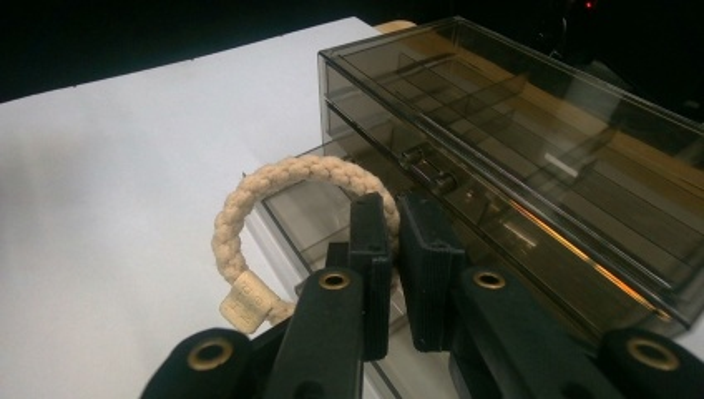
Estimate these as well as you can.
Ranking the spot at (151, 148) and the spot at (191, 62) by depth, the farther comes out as the spot at (191, 62).
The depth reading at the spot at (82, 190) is 0.30 m.
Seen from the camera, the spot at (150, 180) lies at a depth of 0.31 m.
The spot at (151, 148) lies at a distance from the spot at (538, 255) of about 0.33 m.
